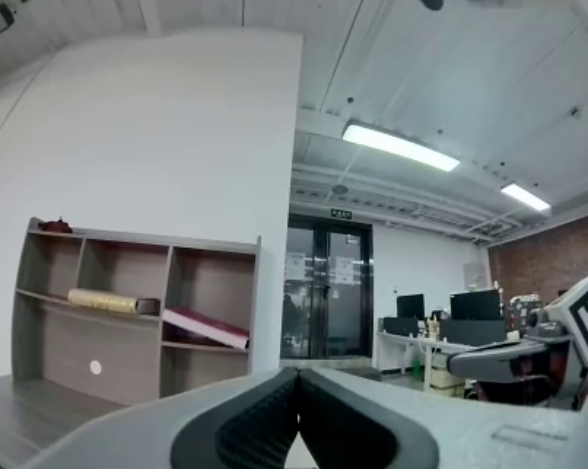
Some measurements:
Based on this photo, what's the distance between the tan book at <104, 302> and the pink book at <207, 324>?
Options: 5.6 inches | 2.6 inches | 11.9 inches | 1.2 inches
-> 11.9 inches
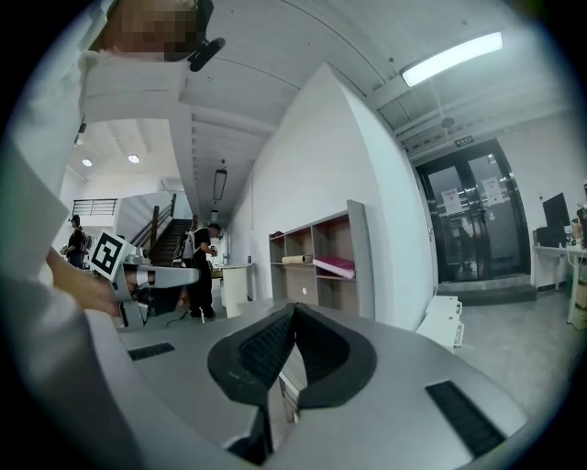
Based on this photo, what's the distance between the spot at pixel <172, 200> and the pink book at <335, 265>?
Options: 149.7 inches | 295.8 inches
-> 295.8 inches
